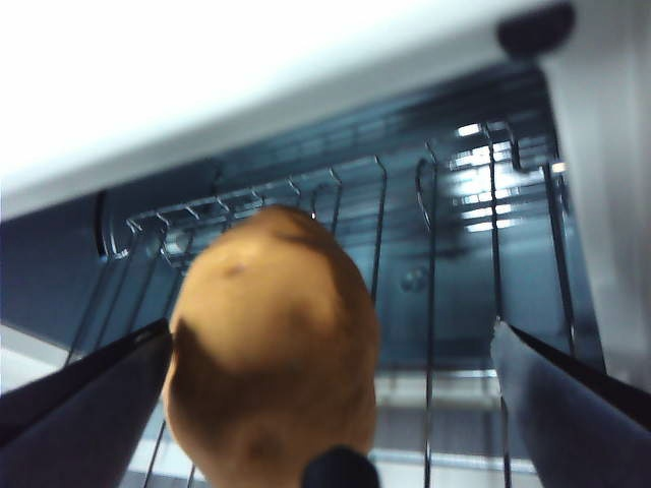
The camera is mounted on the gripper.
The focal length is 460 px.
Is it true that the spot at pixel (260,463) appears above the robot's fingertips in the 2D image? no
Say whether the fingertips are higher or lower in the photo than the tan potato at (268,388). higher
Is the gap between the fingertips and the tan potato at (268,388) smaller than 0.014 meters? no
